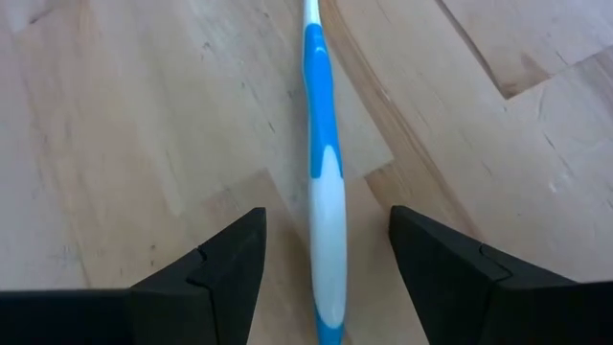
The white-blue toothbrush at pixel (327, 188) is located 0.6 in from the end effector's fingertips.
